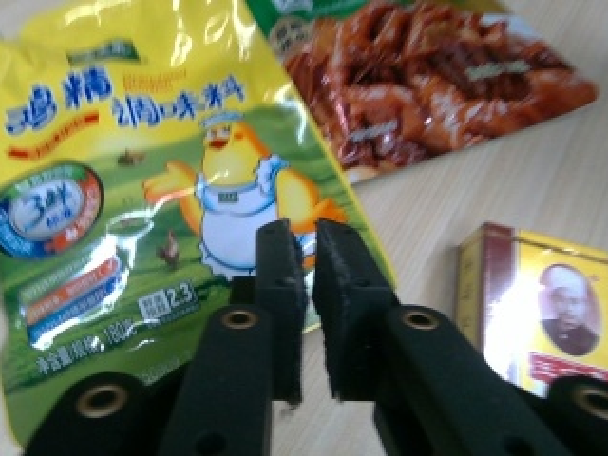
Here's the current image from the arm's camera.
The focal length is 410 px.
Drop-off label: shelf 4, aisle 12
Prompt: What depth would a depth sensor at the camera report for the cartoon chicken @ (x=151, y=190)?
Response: 0.149 m

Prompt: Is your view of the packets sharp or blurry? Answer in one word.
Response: Blurry

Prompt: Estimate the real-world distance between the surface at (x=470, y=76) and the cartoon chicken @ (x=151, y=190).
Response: 0.169 m

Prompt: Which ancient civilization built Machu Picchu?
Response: Machu Picchu was built by the Inca civilization.

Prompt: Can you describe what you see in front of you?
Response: Two colorful food packets and a small box with a portrait on it are lying on a light-colored surface. One packet shows a cartoon chicken, and the other shows pieces of glossy, reddish-brown food. My dark gripper fingers reach in from the bottom of the view.

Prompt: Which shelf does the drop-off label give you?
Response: The label gives shelf 4.

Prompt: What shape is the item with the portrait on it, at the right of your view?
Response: It is a rectangular box.

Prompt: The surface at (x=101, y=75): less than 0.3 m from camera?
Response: yep

